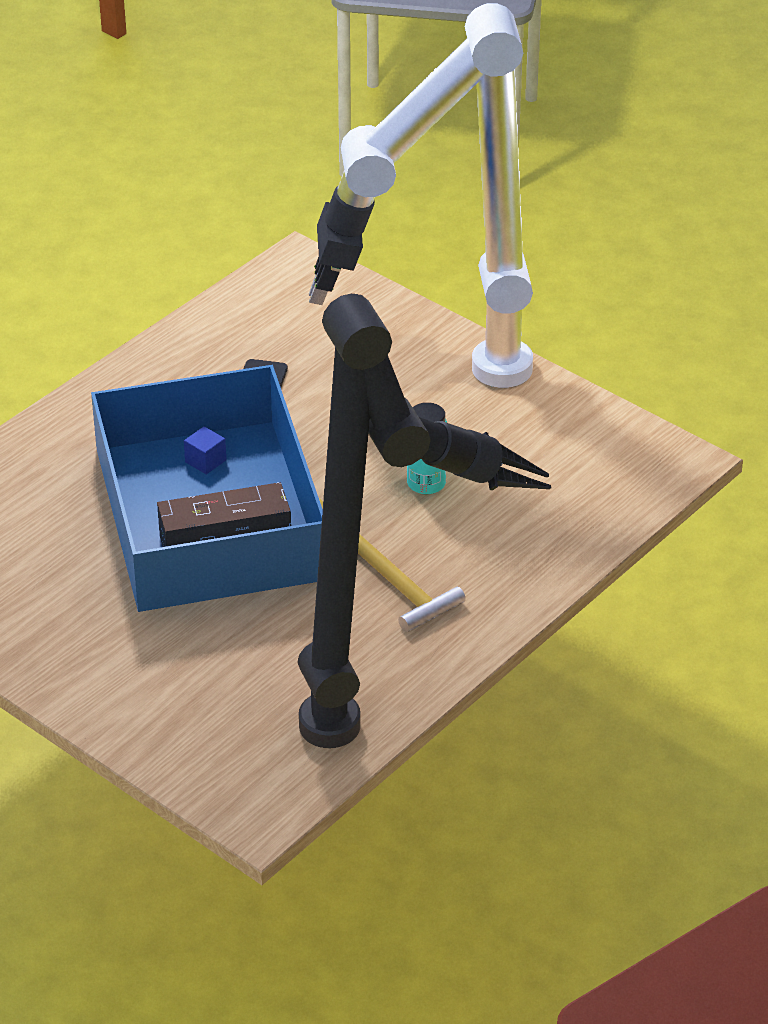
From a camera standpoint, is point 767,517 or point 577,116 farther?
point 577,116

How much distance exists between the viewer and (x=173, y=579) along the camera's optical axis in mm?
4009

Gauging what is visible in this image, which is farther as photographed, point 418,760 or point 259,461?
point 418,760

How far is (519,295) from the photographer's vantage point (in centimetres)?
432.5

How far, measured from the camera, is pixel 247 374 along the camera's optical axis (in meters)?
4.29

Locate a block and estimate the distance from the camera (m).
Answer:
(205, 450), 4.244 m

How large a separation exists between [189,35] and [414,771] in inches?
98.57

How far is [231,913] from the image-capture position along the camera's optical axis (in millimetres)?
4363

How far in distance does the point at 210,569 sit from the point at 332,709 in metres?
0.35

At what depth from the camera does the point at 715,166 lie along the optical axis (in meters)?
6.01

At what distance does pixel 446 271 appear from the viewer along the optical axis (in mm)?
5705

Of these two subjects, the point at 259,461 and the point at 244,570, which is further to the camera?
the point at 259,461

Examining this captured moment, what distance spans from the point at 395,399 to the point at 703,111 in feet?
9.64

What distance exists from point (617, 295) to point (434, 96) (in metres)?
1.64

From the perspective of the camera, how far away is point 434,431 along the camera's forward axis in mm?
3519

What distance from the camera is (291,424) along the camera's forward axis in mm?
4185

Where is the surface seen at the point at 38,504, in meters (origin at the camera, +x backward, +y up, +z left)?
(-4.223, 0.012, 0.555)

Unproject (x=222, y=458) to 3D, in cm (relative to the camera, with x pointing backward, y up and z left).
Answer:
(-428.7, 8.7, 26.4)
